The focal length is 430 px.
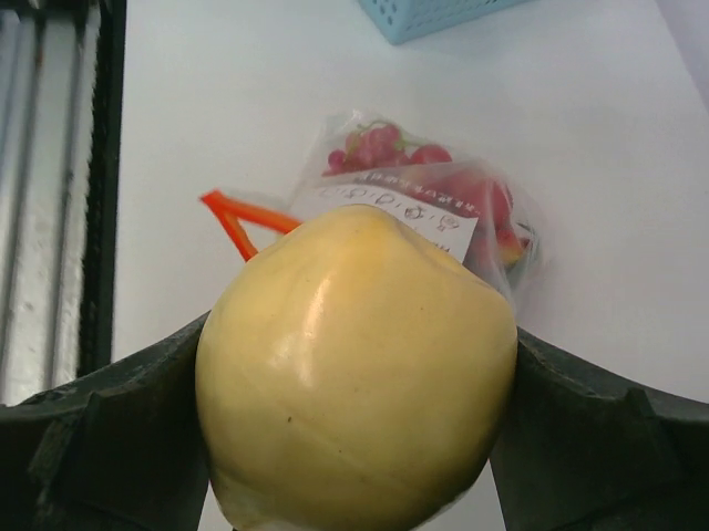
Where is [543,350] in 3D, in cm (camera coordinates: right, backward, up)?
(4.3, -10.1, -2.0)

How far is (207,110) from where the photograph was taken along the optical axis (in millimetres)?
384

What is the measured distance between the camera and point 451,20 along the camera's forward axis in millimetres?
475

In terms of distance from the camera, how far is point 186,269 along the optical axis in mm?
331

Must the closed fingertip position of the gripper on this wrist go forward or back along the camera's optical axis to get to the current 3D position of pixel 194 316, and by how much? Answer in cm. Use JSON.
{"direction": "forward", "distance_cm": 17.2}

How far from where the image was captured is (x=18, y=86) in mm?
347

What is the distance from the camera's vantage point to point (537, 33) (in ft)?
1.755

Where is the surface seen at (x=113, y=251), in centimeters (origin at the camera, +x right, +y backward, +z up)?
(-18.5, -32.6, 1.0)

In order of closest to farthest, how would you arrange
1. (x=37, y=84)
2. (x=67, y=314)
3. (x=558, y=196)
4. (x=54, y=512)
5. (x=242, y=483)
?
1. (x=54, y=512)
2. (x=242, y=483)
3. (x=67, y=314)
4. (x=37, y=84)
5. (x=558, y=196)

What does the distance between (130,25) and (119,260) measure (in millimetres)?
232

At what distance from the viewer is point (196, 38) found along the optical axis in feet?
1.337

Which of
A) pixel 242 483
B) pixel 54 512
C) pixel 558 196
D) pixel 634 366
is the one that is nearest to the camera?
pixel 54 512

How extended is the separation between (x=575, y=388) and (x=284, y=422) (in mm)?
54

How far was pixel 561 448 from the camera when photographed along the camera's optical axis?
83mm

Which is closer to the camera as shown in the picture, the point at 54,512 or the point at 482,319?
the point at 54,512

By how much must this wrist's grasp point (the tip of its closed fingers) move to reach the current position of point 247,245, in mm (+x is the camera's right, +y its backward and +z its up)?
(-60, -95, 28)

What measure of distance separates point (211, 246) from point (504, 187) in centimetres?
22.7

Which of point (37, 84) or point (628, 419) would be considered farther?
point (37, 84)

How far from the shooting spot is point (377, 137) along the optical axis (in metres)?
0.364

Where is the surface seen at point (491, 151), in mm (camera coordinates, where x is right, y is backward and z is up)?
(139, -448, 119)

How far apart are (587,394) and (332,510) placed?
0.050 m

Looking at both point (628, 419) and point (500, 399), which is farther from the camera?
point (500, 399)

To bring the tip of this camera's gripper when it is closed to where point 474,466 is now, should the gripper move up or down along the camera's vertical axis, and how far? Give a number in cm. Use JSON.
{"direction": "down", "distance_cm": 2.4}

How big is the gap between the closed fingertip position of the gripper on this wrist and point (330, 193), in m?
0.117

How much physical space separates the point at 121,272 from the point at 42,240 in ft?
0.197

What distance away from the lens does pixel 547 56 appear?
52.5 centimetres

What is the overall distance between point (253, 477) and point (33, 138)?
37.4 centimetres
